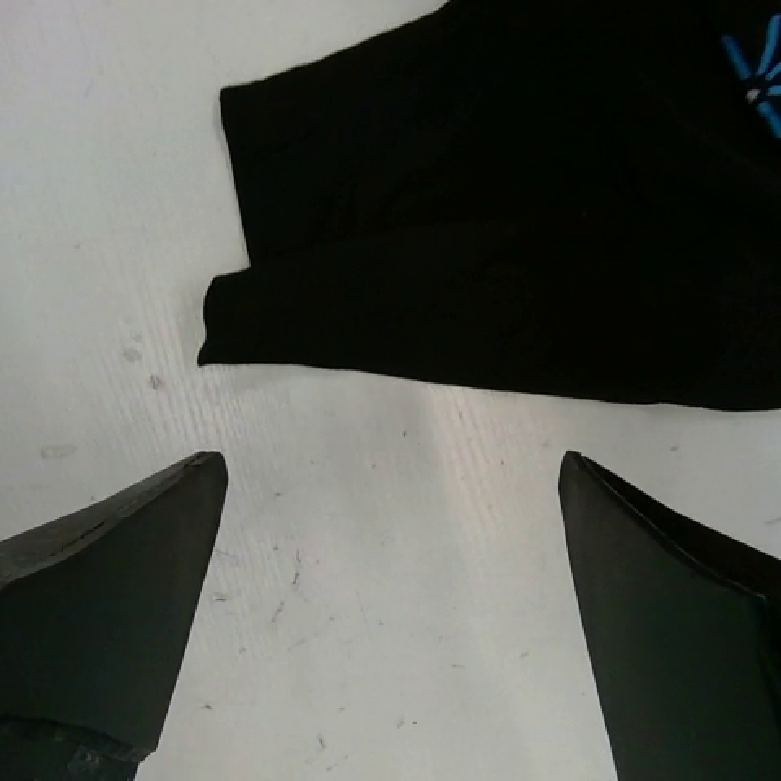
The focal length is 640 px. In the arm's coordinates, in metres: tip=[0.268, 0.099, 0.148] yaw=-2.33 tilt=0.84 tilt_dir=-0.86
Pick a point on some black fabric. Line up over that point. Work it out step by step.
Black fabric: pixel (508, 194)
Where the gripper would land: (369, 421)
Gap right in the image ≈ 0.056 m
Gap up in the image ≈ 0.095 m
Image right, in the arm's axes = (cos(yaw), sin(yaw)) = (cos(-2.33), sin(-2.33)) = (-0.688, -0.725)
Image up, in the arm's axes = (-sin(yaw), cos(yaw)) = (0.725, -0.688)
Move = gap right * image right + gap up * image up = 0.056 * (-0.688, -0.725) + 0.095 * (0.725, -0.688) = (0.030, -0.106) m
New position = tip + move = (0.268, 0.099) + (0.030, -0.106) = (0.298, -0.007) m
Distance to move = sqrt(0.030^2 + (-0.106)^2) = 0.110 m
Lined up already (within 0.02 m)? 0.110 >= 0.02, so no
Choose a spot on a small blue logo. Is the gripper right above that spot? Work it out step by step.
Small blue logo: pixel (759, 82)
Where the gripper would land: (369, 421)
Gap right in the image ≈ 0.151 m
Gap up in the image ≈ 0.136 m
Image right, in the arm's axes = (cos(yaw), sin(yaw)) = (cos(-2.33), sin(-2.33)) = (-0.688, -0.725)
Image up, in the arm's axes = (-sin(yaw), cos(yaw)) = (0.725, -0.688)
Move = gap right * image right + gap up * image up = 0.151 * (-0.688, -0.725) + 0.136 * (0.725, -0.688) = (-0.005, -0.203) m
New position = tip + move = (0.268, 0.099) + (-0.005, -0.203) = (0.263, -0.104) m
Distance to move = sqrt((-0.005)^2 + (-0.203)^2) = 0.203 m
Lined up (within 0.02 m)? 0.203 >= 0.02, so no
